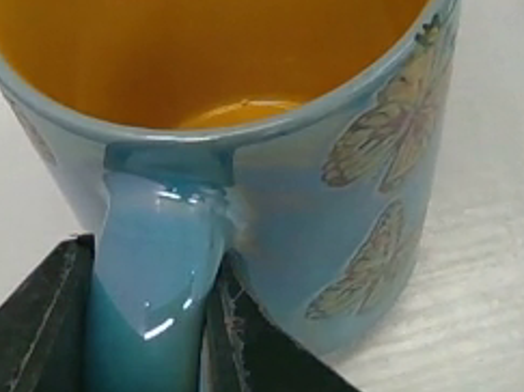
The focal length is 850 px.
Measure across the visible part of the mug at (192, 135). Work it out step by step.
Physical size ~ 6.7 cm
Edges: (54, 175), (448, 62)
Size in the image = sqrt((448 - 54)**2 + (175 - 62)**2) = 410 px
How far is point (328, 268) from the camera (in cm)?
16.2
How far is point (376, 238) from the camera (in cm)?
16.3
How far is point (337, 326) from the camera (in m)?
0.191
